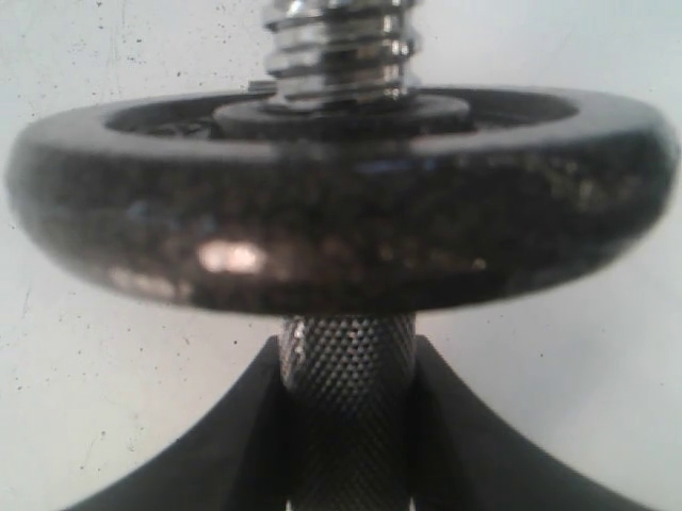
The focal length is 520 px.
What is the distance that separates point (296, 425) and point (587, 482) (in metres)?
0.044

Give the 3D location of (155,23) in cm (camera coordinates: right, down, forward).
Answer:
(-5.7, -6.5, 16.4)

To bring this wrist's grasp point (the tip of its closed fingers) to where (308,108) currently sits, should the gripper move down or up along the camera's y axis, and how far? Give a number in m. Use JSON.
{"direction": "up", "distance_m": 0.051}

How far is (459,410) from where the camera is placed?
83mm

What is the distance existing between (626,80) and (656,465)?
145 mm

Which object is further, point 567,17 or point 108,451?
point 567,17

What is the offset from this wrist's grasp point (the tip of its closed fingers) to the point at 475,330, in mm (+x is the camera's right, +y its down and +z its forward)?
(47, 4, 69)

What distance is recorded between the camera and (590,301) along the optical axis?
0.650 ft

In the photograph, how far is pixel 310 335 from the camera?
0.083m

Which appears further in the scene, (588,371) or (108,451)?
(588,371)

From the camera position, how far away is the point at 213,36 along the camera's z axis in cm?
16.8

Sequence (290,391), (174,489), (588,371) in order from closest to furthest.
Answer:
(174,489) < (290,391) < (588,371)

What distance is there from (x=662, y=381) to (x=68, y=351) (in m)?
0.207

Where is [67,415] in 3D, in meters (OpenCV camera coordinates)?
(-0.080, 0.054, 0.156)

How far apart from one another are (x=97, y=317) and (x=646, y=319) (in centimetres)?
19.4

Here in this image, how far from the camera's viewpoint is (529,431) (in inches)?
7.39

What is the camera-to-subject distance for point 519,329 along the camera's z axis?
7.55 inches

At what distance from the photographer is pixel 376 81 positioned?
8.1 cm

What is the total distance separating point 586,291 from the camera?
19.8 centimetres

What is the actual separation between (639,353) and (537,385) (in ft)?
0.143

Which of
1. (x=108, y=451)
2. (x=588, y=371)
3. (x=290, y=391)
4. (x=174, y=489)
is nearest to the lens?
(x=174, y=489)

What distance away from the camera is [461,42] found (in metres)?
0.195

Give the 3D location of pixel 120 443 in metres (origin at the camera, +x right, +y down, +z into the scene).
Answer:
(-0.065, 0.063, 0.158)

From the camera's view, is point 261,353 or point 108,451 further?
point 108,451

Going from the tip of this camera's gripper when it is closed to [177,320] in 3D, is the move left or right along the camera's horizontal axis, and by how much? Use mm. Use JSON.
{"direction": "left", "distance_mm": 52}

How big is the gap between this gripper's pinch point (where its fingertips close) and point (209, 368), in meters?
0.062

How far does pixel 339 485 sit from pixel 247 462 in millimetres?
22
